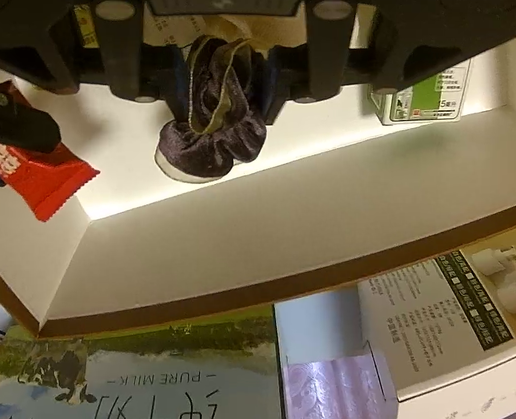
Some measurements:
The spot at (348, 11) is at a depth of 0.06m.
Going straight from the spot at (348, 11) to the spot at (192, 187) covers 0.21m.
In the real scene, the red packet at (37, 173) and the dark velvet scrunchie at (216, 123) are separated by 0.08m, point to point.
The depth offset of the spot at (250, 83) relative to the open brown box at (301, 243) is -0.05m.
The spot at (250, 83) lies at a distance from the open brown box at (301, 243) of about 0.08m.
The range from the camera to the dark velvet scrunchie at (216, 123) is 0.14m.
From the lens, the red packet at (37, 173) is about 0.13m away.
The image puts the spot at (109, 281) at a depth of 0.20m.
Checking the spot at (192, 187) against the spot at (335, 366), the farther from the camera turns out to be the spot at (335, 366).
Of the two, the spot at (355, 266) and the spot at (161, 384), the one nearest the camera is the spot at (355, 266).
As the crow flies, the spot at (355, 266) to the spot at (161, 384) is 0.16m.
